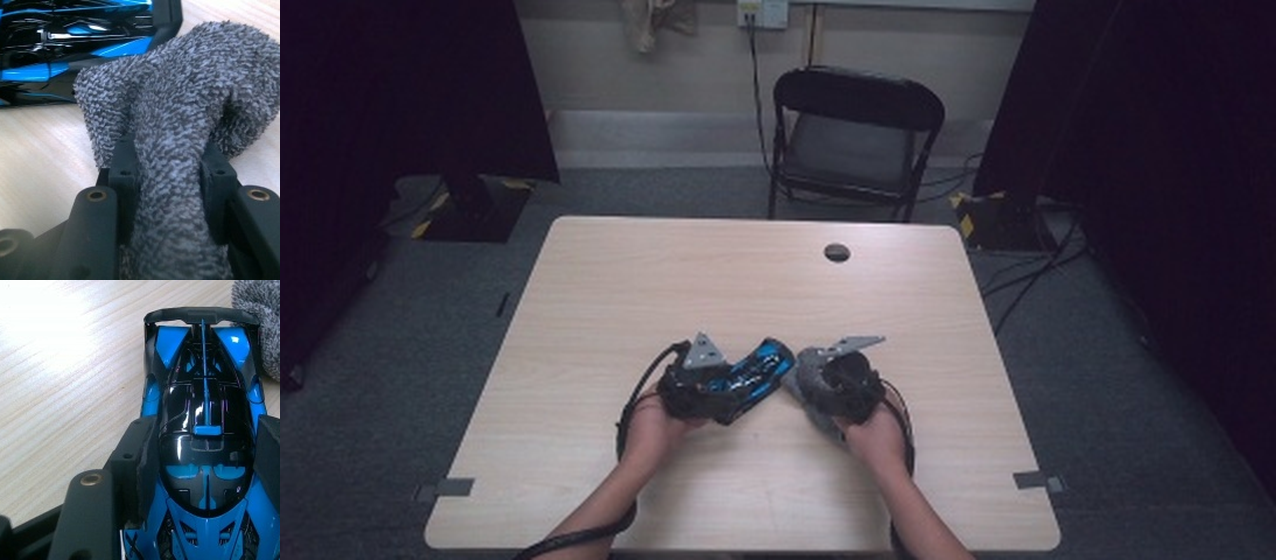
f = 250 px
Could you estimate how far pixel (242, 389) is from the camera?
10.2 cm.
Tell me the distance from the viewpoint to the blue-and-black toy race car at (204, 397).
9.6 cm.
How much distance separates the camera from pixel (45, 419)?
16.0 cm.
